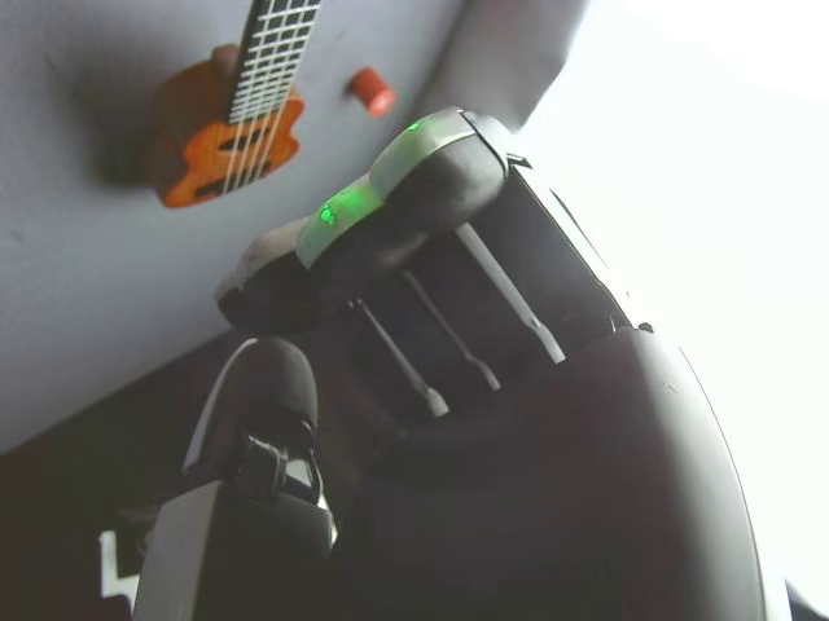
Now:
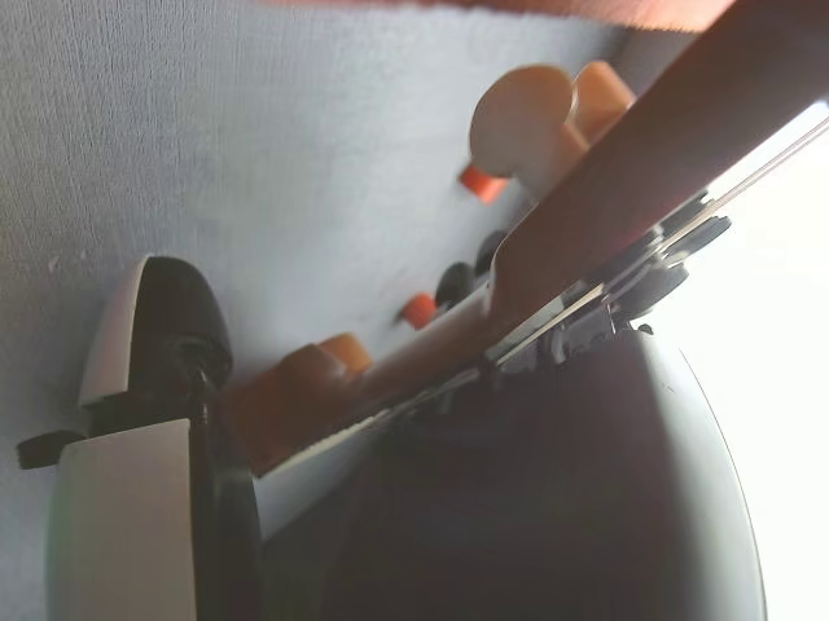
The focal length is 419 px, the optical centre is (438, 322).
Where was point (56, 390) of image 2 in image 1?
[48, 77]
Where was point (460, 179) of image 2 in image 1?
out of view
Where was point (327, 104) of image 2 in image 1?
out of view
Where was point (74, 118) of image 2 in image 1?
out of view
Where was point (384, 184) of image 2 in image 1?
out of view
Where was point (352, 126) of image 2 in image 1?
out of view
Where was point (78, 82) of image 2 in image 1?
out of view
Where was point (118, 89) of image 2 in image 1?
out of view
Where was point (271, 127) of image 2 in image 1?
out of view
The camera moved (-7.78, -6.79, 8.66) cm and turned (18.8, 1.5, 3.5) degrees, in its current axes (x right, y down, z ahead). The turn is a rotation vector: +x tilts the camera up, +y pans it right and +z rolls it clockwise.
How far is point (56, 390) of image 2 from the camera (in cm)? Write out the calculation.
Match in image 1: (48, 77)
Lens distortion: too large to triangulate
Estimated depth ≈ 15.4 cm
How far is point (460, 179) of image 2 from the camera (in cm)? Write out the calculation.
Match in image 1: out of view, so can't triangulate
Estimated depth ≈ 26.5 cm
